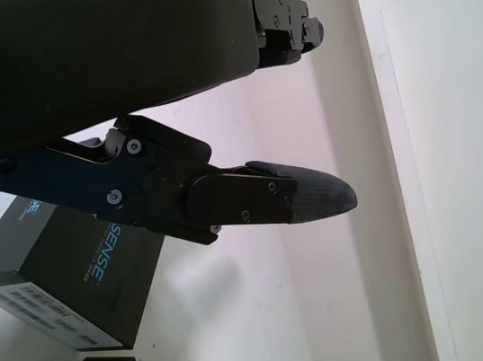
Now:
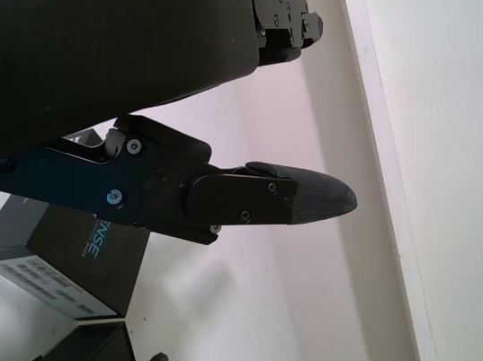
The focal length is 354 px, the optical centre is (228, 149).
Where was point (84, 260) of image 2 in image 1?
[87, 285]
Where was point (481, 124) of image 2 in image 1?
out of view
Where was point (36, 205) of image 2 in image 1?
[32, 223]
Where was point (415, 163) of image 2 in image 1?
[433, 174]
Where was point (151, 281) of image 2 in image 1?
[159, 303]
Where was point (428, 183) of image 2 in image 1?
[448, 194]
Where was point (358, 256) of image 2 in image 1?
[374, 272]
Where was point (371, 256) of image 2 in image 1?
[388, 272]
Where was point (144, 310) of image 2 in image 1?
[151, 335]
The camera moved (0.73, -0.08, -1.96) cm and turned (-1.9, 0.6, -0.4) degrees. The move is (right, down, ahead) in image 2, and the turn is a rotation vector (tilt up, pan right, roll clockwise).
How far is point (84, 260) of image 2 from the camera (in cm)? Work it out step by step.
In image 1: (87, 285)
Lens distortion: small
Corrected for the turn = (87, 285) rotated by (1.9, -0.6, 0.4) degrees = (84, 271)
Parallax in y = 271 − 260 = 11 px
Pixels from centre = 271 − 149 = 122 px
Depth = (focal length × move down − pixels from centre × move ahead) / parallax = (354 × (-0.08) − 122 × (-1.96)) / 11 = (-28.32 − (-239.12)) / 11 = 210.8 / 11 = 19.2 cm
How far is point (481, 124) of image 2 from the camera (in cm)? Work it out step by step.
In image 1: out of view, so can't triangulate
Depth ≈ 46.8 cm
